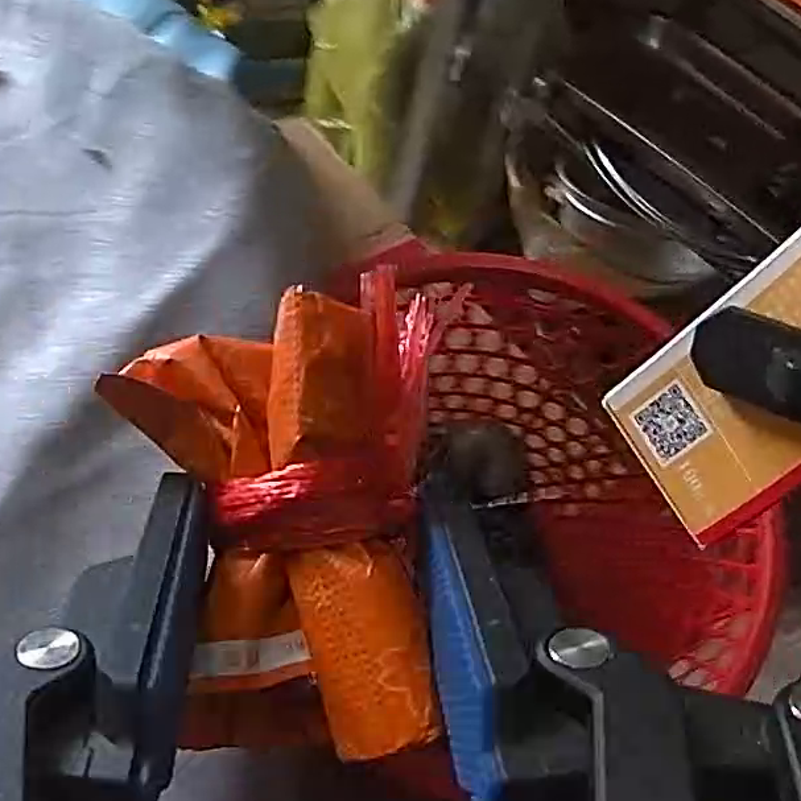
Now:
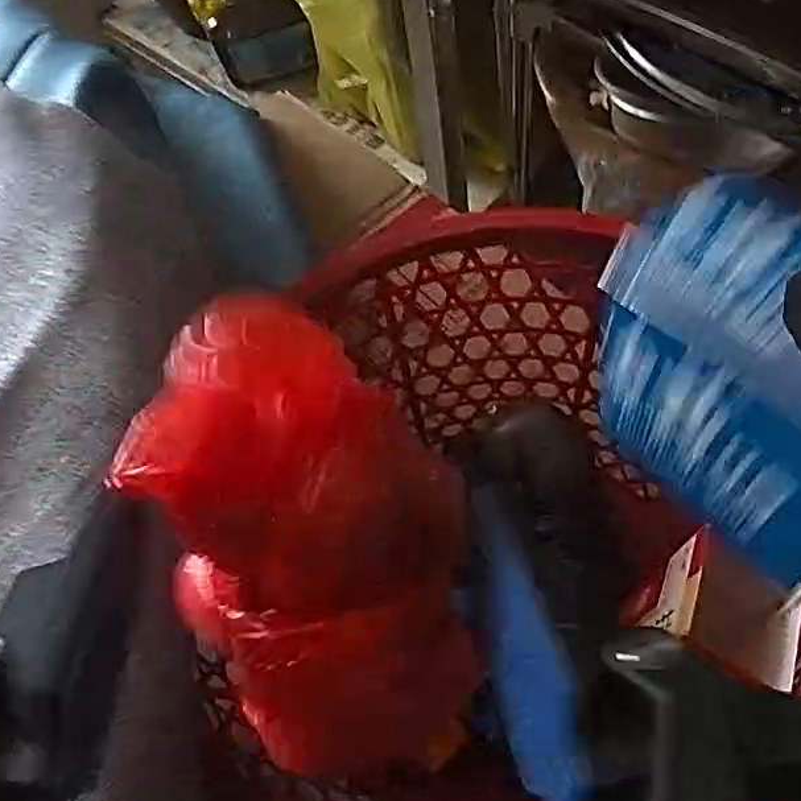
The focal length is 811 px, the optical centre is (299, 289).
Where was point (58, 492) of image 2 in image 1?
hidden
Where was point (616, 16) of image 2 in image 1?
[598, 127]
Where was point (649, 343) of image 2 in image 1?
moved
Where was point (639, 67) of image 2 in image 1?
[607, 174]
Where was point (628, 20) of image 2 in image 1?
[606, 133]
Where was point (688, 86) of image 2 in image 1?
[644, 199]
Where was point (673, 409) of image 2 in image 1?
moved
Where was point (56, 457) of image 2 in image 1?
hidden
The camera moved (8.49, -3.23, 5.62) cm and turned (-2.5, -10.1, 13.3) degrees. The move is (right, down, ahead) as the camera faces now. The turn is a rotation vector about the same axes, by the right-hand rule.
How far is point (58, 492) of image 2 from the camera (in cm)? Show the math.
Same point in image 1: hidden, so can't triangulate
Estimated depth ≈ 19.2 cm
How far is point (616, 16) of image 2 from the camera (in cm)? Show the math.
Same point in image 1: (598, 127)
Lens distortion: too large to triangulate
Estimated depth ≈ 47.4 cm
